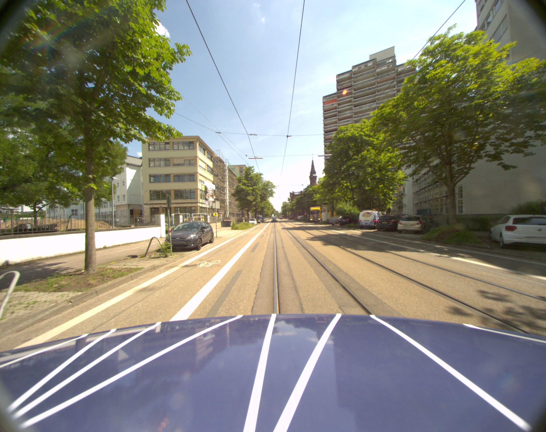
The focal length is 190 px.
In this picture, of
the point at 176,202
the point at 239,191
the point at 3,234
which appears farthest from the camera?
the point at 176,202

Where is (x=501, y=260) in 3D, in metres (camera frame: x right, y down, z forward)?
(8.10, 1.51, 6.84)

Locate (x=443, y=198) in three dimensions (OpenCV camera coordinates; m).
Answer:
(20.12, -2.32, 22.81)

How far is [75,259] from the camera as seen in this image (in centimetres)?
817

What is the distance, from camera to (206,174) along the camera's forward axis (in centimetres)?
5080

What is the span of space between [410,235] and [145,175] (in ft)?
173

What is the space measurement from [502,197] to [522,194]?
1245mm

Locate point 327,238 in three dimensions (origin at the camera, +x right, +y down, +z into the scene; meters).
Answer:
(3.95, 1.49, 14.21)

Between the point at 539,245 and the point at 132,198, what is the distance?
6825 centimetres

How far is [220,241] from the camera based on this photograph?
46.7ft

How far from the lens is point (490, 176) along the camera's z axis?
1740cm

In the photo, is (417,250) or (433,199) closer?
(417,250)

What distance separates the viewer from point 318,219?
150 ft

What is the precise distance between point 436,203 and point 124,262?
111 feet

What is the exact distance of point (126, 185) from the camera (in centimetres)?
5259

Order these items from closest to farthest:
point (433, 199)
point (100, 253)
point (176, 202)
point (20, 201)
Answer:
point (100, 253) → point (20, 201) → point (433, 199) → point (176, 202)

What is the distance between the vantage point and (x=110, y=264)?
726 centimetres

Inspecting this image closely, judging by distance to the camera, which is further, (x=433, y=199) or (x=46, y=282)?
(x=433, y=199)

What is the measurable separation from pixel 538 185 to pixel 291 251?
22.9 metres

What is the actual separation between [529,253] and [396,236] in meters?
6.77

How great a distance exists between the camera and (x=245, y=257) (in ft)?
26.4

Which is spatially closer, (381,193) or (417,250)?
(417,250)

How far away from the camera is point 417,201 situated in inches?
1370
